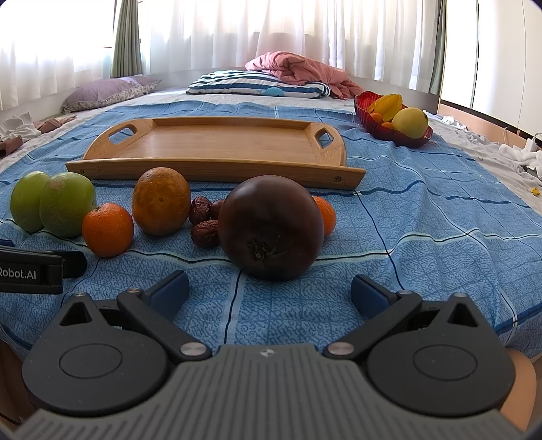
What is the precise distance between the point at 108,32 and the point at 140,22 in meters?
0.250

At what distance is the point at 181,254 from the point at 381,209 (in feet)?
0.610

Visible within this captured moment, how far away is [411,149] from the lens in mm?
478

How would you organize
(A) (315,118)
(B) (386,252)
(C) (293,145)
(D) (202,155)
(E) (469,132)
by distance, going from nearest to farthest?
(B) (386,252), (D) (202,155), (C) (293,145), (A) (315,118), (E) (469,132)

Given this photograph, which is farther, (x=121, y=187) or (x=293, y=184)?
(x=121, y=187)

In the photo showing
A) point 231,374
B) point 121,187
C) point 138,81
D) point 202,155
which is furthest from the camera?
point 138,81

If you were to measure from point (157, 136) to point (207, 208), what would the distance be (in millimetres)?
298

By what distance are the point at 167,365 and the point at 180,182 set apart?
152 mm

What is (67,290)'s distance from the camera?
12.4cm

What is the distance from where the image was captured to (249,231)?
13.9 centimetres

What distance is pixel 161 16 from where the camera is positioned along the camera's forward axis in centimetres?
127.5

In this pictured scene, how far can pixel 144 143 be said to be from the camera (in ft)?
1.235

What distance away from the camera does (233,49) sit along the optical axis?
4.799 ft

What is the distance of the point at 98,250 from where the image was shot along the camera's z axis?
5.88 inches

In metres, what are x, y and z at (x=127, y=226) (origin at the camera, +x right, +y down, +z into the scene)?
(-0.100, 0.008, 0.160)

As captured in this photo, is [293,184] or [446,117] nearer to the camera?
[293,184]

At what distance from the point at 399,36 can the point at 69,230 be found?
2.045m

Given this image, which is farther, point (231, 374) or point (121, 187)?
point (121, 187)

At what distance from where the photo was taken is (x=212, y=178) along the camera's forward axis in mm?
268

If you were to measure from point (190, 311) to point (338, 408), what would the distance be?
0.355 feet

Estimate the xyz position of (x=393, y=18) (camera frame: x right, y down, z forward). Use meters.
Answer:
(0.893, -1.407, 1.217)

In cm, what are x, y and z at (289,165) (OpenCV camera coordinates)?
(2.2, -5.2, 25.9)

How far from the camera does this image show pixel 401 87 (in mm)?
1496
